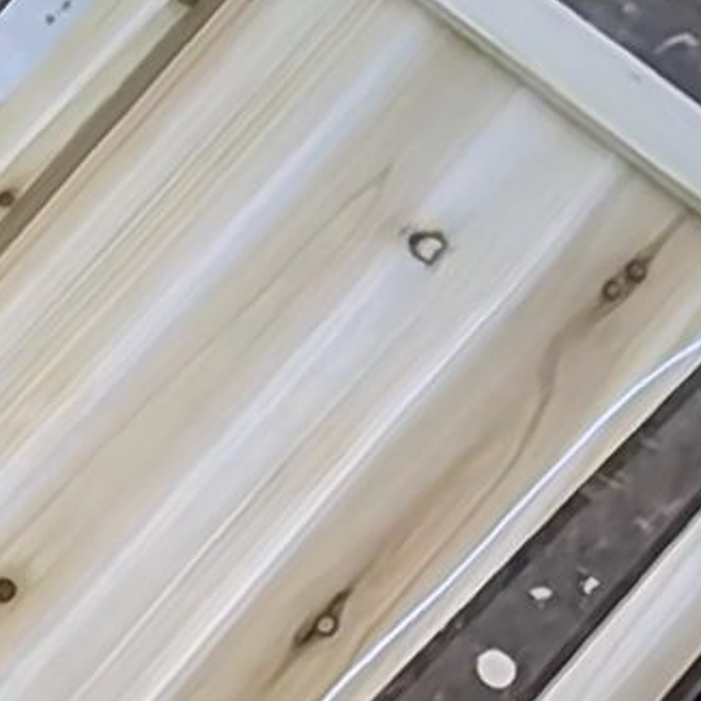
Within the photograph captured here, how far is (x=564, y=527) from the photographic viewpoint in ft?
1.394

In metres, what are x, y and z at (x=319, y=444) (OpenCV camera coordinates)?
(-0.010, 0.031, 0.417)

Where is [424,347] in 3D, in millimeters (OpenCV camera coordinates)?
(24, -1, 428)

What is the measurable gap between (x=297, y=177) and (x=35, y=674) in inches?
7.52

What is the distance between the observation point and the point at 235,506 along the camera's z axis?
0.410 metres

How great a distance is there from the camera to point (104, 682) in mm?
391

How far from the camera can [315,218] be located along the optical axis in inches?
17.57

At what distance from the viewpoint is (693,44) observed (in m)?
0.463

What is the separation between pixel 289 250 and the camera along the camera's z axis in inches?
17.35

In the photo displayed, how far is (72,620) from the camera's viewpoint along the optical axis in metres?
0.397

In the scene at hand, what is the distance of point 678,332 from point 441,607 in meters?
0.122

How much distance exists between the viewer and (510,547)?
1.375 feet

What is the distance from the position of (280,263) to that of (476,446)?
91 mm

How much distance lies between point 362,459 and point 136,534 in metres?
0.078

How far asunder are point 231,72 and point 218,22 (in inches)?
0.74

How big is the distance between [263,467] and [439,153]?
129 mm

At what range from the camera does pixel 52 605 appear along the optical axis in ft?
1.307

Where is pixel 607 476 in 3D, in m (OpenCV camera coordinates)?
(0.084, 0.042, 0.431)
